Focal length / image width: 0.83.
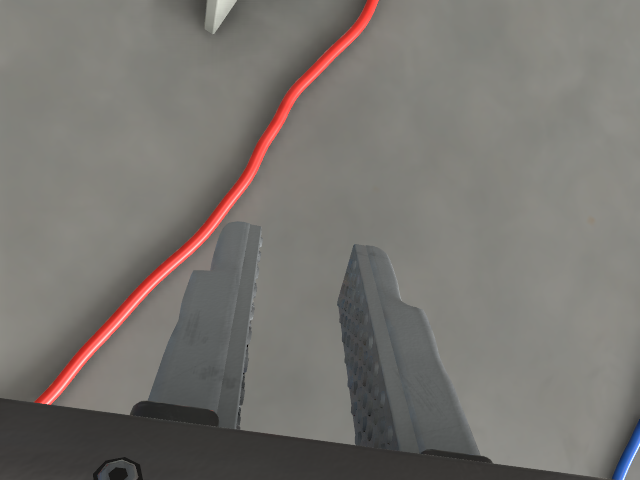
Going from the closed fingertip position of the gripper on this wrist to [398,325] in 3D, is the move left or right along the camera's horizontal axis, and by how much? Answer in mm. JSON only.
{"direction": "right", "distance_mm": 22}

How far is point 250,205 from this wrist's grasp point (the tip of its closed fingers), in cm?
12.6

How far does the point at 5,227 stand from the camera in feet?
0.795

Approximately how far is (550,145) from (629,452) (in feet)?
0.613

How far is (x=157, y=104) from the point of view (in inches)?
10.41

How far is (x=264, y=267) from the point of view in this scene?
0.271 metres

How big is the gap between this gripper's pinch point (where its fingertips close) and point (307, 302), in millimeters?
126

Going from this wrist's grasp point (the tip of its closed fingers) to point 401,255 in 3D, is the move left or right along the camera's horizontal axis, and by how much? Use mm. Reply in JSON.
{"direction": "right", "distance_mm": 50}

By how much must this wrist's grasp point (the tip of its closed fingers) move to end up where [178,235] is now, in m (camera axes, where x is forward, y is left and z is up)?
(0.109, 0.064, 0.009)

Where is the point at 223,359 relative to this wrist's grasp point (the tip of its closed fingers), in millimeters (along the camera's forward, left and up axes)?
(-60, 11, -14)

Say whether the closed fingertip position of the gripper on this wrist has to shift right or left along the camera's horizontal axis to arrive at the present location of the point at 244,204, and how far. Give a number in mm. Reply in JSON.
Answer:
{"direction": "left", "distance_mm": 33}

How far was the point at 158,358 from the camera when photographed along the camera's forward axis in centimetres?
25.5

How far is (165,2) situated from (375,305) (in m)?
0.220

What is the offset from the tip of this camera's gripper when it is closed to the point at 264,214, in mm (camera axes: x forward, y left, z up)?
(121, 23, 20)

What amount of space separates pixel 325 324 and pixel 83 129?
0.153 m

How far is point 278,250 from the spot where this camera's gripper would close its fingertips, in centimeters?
12.3

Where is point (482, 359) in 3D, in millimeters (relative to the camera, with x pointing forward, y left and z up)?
(299, -91, -67)

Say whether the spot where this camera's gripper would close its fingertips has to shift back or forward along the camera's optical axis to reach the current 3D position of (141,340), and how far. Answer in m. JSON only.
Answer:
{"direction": "forward", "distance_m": 0.101}

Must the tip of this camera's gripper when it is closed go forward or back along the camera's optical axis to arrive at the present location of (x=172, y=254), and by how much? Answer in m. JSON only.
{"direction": "forward", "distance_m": 0.104}

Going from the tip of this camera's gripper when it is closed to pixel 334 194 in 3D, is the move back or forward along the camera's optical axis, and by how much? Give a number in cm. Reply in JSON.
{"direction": "forward", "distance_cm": 13.2}
